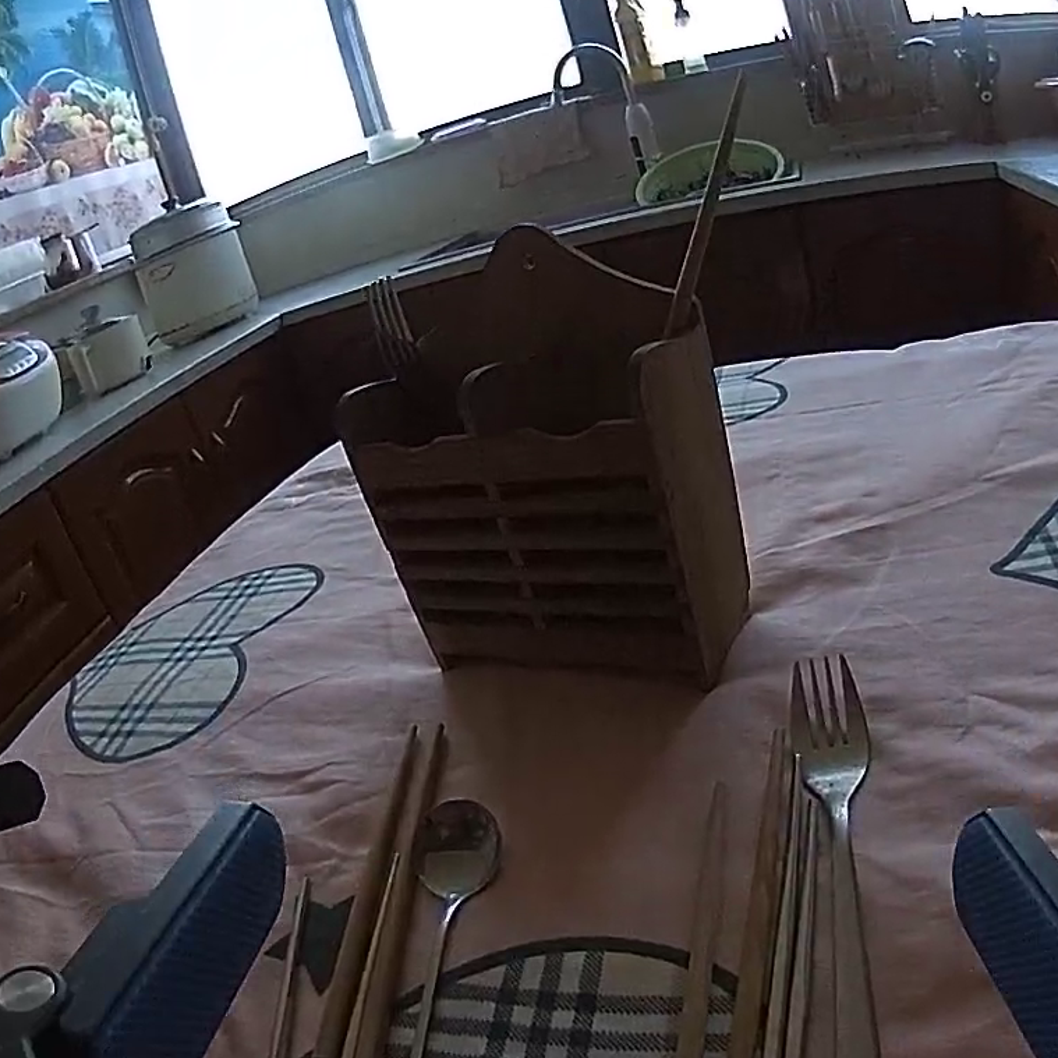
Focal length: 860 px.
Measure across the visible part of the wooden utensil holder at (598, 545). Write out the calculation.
Real size: about 15.7 cm
Edges: (395, 564), (736, 495)
Size in the image = sqrt((736 - 395)^2 + (564 - 495)^2) = 348 px
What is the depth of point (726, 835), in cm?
27.5
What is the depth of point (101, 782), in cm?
38.6
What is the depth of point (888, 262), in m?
1.396
